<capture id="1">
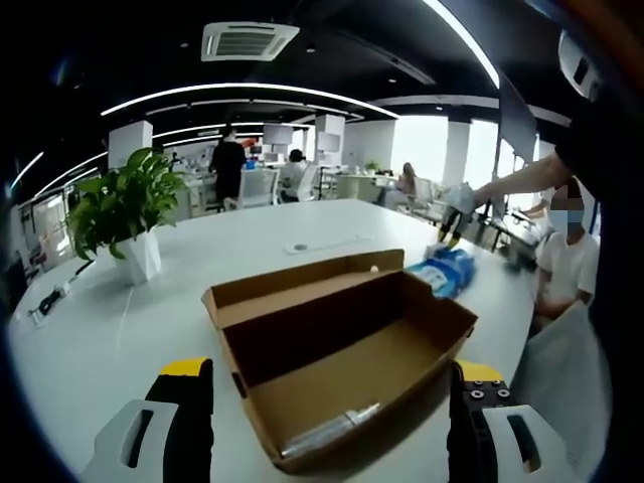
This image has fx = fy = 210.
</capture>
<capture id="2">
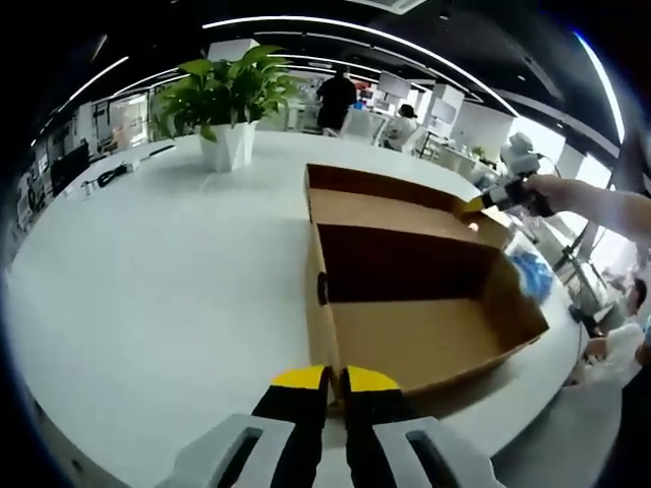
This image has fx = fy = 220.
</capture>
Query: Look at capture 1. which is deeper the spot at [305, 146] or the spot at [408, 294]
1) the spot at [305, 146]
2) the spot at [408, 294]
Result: 1
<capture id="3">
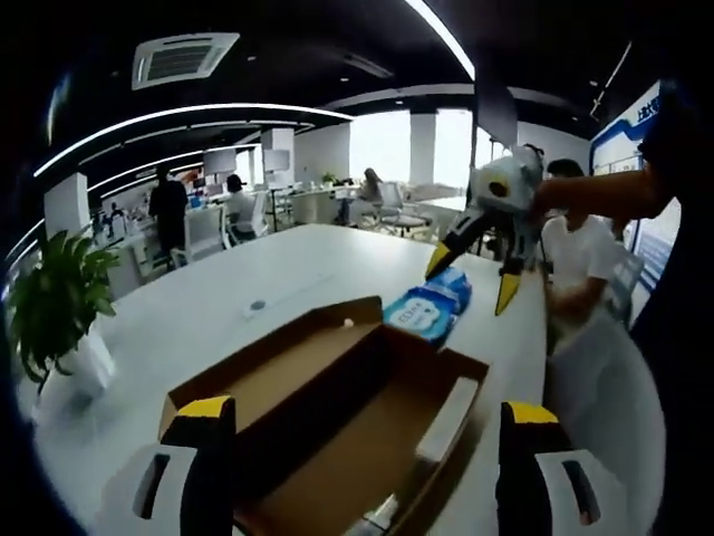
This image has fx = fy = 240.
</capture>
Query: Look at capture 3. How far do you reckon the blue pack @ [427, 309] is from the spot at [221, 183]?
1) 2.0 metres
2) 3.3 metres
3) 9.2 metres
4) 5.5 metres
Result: 2
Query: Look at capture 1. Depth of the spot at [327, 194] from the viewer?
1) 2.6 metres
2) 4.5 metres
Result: 2
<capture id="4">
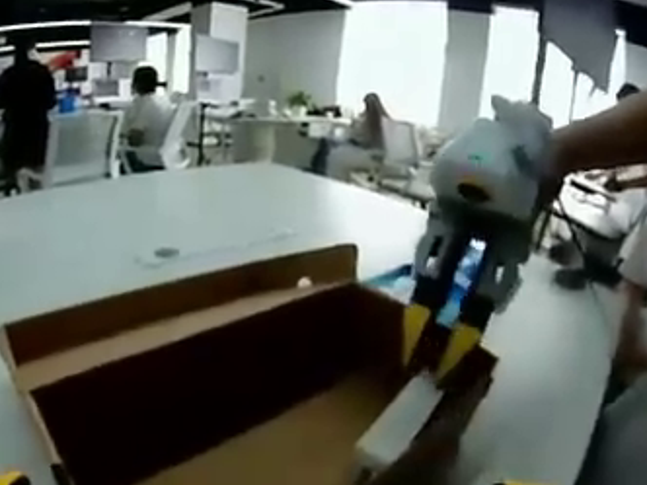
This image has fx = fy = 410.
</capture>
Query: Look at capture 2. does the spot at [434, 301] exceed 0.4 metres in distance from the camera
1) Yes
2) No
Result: 2
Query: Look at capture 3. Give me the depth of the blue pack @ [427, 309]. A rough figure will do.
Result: 0.4 metres
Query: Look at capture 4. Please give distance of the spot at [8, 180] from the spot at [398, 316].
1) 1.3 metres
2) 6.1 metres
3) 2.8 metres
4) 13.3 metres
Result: 3
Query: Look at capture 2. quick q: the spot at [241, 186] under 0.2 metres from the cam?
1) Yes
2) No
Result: 2
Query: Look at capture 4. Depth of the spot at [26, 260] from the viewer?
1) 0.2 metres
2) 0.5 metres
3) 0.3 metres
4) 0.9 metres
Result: 2
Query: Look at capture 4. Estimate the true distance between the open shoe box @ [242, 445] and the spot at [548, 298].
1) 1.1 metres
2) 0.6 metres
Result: 2
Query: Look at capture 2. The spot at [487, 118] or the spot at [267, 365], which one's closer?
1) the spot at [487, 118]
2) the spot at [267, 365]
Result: 2
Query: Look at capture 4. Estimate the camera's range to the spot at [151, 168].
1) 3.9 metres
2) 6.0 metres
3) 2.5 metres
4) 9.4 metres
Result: 3
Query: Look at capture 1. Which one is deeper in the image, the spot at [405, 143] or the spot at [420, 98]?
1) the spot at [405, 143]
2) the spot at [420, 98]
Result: 1
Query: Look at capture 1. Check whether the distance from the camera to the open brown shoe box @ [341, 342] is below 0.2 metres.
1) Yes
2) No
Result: 2
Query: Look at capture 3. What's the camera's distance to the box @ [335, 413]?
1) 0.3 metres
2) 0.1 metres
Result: 1
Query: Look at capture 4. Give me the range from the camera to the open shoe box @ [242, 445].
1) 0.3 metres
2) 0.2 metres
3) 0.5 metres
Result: 1
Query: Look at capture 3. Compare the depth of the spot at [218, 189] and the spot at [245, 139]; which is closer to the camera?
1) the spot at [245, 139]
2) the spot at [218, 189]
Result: 2
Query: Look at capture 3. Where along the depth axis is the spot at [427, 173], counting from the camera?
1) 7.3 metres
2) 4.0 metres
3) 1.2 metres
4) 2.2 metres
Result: 2
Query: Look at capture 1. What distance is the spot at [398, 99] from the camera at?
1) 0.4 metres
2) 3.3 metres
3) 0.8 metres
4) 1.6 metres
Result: 2
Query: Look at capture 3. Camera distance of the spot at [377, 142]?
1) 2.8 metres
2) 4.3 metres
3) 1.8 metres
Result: 2
